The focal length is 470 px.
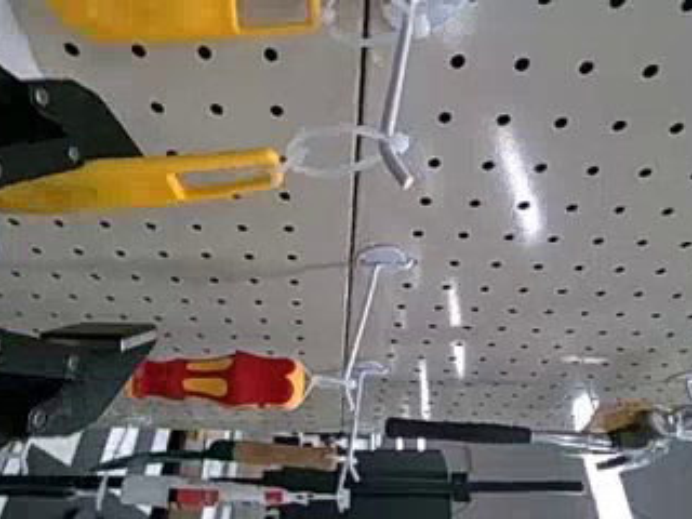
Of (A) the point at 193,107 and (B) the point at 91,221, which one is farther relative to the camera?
(B) the point at 91,221

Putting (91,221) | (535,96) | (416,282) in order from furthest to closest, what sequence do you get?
(416,282), (91,221), (535,96)

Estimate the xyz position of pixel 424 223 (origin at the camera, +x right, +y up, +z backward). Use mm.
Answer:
(51, 23, -300)

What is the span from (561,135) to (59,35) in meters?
0.237

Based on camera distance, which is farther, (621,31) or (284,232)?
(284,232)

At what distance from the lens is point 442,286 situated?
369 millimetres

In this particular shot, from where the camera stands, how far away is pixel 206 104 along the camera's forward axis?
0.225 meters

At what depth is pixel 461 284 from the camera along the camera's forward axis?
366 millimetres

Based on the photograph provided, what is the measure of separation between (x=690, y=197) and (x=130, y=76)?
1.037 feet

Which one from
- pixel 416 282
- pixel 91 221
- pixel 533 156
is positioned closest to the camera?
pixel 533 156

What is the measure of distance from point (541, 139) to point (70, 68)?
8.97 inches

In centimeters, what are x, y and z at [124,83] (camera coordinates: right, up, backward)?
(-10.2, 8.2, -21.5)

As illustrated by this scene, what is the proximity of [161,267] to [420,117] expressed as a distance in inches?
8.86

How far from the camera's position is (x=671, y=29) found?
18.9 cm

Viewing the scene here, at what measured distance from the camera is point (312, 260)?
33.9 cm

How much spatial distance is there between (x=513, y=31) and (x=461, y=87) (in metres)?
0.032

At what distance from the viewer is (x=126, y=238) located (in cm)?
32.0

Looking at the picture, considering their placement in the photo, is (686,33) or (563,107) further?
(563,107)

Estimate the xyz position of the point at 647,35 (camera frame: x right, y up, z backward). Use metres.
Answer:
(0.125, 0.093, -0.192)

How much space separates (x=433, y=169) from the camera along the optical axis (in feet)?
0.849

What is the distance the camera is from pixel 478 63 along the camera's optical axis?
0.204 metres

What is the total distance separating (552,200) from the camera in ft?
0.916

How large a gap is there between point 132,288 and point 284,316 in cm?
12.7
